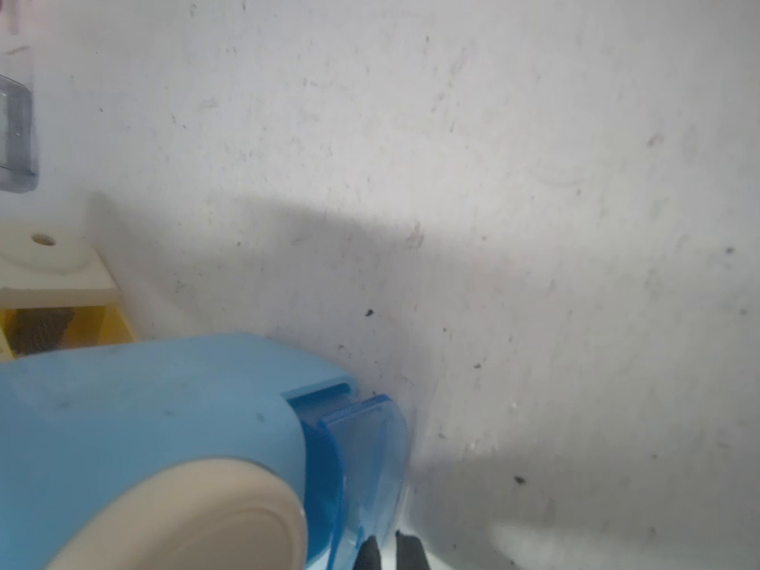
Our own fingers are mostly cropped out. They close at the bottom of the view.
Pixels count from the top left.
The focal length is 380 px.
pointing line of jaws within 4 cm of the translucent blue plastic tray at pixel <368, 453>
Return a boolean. True
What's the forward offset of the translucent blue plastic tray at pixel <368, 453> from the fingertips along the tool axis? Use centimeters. 1 cm
